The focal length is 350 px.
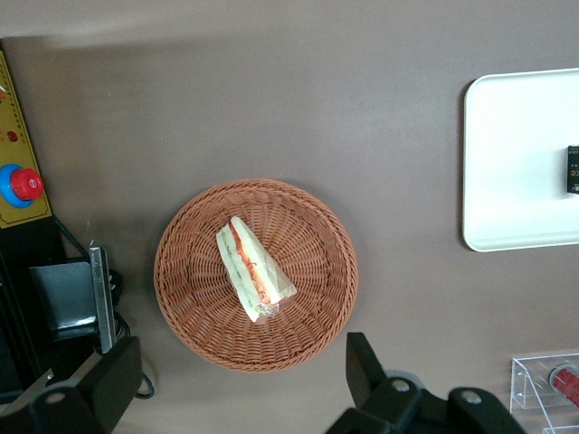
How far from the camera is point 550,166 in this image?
1.766ft

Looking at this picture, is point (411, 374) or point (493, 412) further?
point (411, 374)

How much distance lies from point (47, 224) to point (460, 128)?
62.9 centimetres

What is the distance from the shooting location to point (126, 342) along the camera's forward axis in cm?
13.3

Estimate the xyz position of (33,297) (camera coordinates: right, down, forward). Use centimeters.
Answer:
(-34.3, 10.1, 46.1)

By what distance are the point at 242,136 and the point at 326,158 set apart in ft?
0.426

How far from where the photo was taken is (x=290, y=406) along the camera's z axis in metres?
0.607

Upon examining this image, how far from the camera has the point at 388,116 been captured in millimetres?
519

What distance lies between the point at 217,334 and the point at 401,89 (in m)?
0.466

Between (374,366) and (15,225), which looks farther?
(15,225)

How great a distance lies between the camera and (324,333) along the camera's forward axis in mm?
533

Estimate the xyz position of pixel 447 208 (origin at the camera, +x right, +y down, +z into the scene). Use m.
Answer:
(0.243, -0.021, 0.548)

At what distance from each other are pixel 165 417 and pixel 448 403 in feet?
2.100

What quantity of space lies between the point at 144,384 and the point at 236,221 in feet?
1.115

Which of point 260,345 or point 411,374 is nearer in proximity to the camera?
point 260,345

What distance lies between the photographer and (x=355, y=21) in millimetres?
494

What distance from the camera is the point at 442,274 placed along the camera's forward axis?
569mm

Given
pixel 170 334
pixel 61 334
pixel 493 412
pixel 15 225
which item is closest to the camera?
pixel 493 412

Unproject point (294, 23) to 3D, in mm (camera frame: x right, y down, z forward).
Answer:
(3, -281, 493)

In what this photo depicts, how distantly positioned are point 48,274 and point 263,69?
16.42 inches

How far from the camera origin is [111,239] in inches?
21.42

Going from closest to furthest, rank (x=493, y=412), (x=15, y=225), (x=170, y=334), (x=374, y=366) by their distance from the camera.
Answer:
(x=493, y=412)
(x=374, y=366)
(x=15, y=225)
(x=170, y=334)

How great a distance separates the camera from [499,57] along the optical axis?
0.507 m
